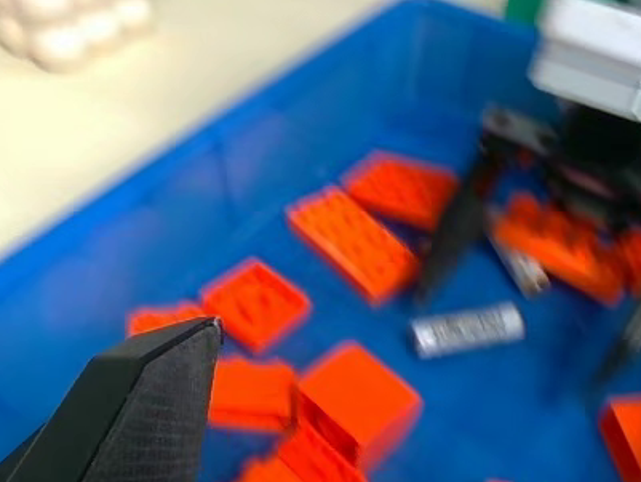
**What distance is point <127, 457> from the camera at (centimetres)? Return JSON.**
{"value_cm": 6.7}

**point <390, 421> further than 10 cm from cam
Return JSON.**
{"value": true}

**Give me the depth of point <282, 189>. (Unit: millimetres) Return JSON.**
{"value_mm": 307}

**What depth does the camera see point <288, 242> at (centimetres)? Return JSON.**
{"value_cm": 29.2}

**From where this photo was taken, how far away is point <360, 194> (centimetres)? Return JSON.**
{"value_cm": 30.2}

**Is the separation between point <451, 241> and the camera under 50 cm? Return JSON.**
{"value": true}

